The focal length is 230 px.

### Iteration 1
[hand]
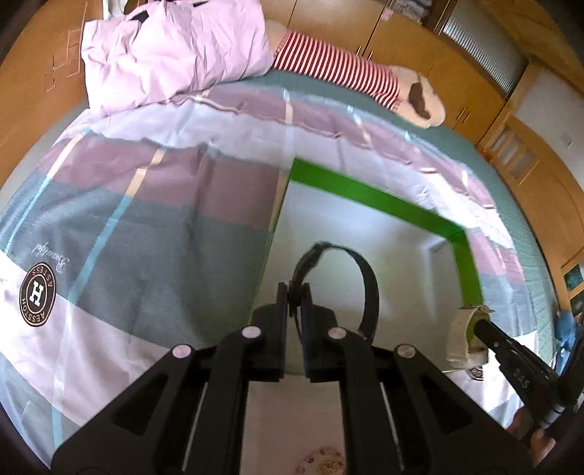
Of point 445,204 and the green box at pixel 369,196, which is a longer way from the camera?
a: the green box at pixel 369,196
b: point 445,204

b

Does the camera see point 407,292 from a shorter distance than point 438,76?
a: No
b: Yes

b

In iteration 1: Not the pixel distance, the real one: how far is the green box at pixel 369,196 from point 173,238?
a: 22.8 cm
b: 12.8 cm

a

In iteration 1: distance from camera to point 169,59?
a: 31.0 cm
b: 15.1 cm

a


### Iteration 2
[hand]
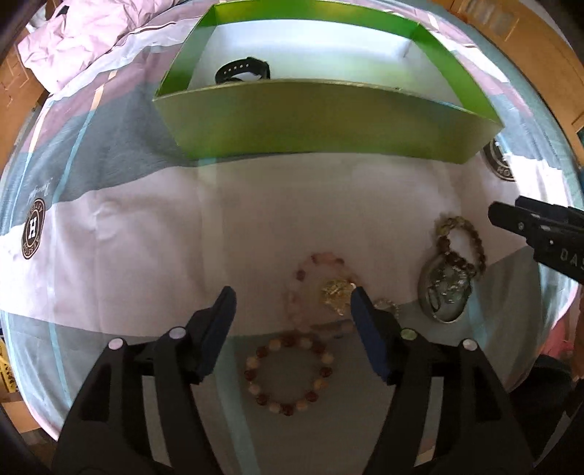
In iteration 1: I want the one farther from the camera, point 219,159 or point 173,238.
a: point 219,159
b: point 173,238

a


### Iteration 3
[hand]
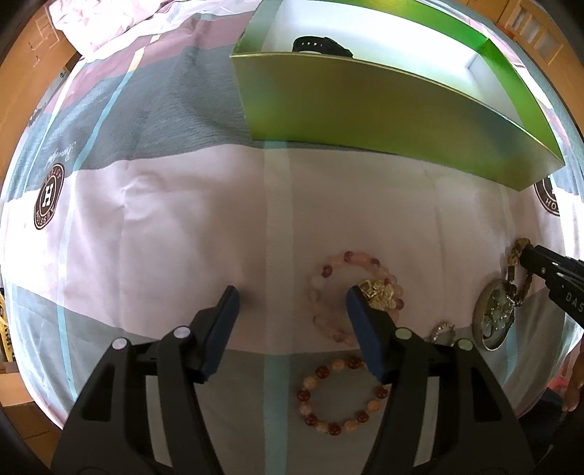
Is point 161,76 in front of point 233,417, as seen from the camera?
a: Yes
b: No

b

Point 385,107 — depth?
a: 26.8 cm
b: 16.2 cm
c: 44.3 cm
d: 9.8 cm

d

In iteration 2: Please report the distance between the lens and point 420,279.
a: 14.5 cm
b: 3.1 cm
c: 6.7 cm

a

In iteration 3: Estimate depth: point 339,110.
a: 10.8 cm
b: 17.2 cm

a

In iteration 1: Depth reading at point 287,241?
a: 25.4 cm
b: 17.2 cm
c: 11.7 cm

a

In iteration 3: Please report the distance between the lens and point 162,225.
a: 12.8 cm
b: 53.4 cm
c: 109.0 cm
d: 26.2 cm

a

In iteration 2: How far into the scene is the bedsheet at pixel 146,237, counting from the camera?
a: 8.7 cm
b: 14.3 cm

b

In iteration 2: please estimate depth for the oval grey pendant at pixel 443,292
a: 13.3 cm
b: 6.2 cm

a

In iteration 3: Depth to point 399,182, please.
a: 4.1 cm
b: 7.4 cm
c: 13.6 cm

c

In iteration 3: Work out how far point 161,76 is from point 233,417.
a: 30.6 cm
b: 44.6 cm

a

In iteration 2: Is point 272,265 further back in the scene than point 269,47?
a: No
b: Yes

a

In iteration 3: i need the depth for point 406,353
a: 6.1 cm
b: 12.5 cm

a

